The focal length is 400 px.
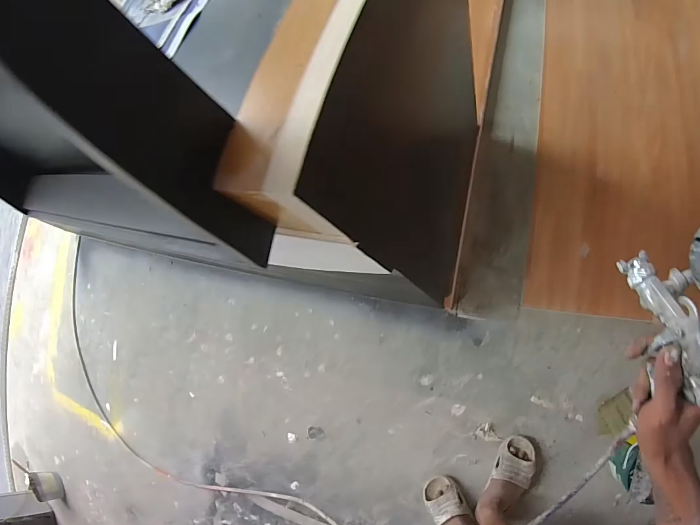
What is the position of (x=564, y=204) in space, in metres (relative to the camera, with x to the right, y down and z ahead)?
(0.615, -0.174, 1.042)

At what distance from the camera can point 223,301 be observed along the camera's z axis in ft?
4.509

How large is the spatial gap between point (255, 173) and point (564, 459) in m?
1.110

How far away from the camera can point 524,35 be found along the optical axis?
119.1cm

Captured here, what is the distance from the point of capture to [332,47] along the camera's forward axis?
0.283m

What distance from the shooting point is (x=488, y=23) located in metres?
1.213

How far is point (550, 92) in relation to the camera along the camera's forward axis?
3.701 feet

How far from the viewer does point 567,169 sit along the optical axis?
1.053 meters

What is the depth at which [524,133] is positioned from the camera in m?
1.153

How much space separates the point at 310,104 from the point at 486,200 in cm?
98.1

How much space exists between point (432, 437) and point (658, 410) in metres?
0.912

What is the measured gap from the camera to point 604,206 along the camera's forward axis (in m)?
0.989

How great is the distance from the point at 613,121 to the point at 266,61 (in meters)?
1.177

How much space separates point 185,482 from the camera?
1297 mm

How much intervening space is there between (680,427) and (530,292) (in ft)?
2.809

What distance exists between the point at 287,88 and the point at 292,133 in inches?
1.77

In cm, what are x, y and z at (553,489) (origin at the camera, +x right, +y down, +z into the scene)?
(52.9, 65.4, 89.9)

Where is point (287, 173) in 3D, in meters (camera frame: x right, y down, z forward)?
(-0.045, -0.060, 0.272)
